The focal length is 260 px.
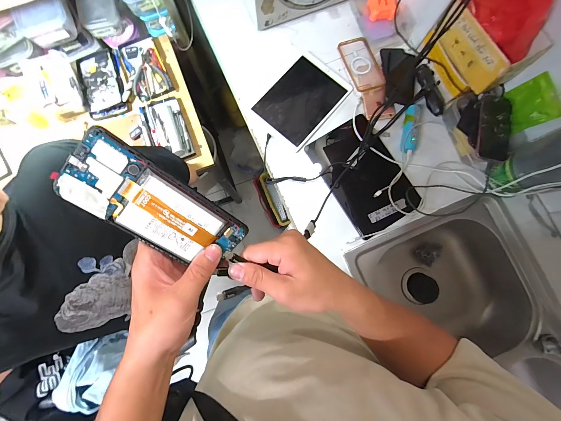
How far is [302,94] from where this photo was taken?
2.181 feet

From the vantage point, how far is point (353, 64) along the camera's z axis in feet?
2.184

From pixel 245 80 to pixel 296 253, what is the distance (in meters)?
0.583

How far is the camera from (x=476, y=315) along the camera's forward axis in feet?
2.264

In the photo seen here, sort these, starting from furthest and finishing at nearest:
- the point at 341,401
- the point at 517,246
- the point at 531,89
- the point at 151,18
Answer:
the point at 151,18, the point at 517,246, the point at 531,89, the point at 341,401

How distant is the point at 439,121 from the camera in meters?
0.639

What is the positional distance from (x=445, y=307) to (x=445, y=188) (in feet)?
1.160

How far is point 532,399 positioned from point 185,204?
14.81 inches

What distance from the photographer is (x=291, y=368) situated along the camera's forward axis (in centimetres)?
30.0

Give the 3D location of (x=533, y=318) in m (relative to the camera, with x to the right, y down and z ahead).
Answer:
(0.578, 0.245, 0.593)

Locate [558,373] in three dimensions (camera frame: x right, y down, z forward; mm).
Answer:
(632, 371, 593)

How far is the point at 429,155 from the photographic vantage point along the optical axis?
0.653m

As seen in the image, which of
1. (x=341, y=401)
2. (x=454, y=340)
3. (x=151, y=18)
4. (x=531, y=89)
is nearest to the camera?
(x=341, y=401)

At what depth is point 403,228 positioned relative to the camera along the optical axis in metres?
0.623

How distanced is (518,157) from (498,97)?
0.493ft

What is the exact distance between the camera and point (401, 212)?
0.629 m

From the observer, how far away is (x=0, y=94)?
678 mm

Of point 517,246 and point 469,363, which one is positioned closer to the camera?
point 469,363

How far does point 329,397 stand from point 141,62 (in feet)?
2.954

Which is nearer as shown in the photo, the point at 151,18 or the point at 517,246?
the point at 517,246

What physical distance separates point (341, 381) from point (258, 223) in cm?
118.5

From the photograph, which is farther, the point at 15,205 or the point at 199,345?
the point at 199,345

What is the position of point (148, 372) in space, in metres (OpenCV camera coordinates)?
(-0.127, 0.157, 0.250)
